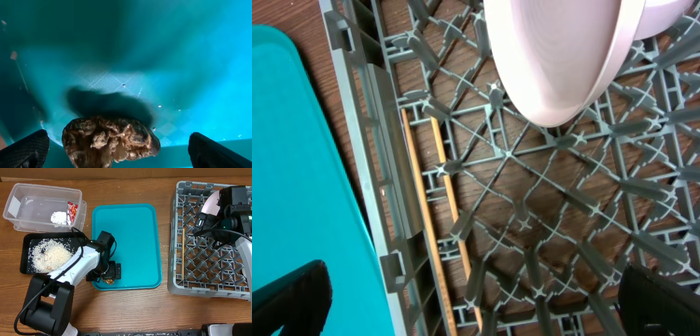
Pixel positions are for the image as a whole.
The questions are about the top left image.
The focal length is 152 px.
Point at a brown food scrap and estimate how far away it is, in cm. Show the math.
Pixel: (109, 139)
Edges: (62, 141), (159, 141)
Size in pixels = 159 - 62 = 97 px
Real size ≈ 5.9 cm
Depth = focal length × real size / size in pixels = 152 × 5.9 / 97 = 9.2 cm
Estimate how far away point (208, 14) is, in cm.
7.5
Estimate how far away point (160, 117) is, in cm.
11.1
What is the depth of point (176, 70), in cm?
9.0
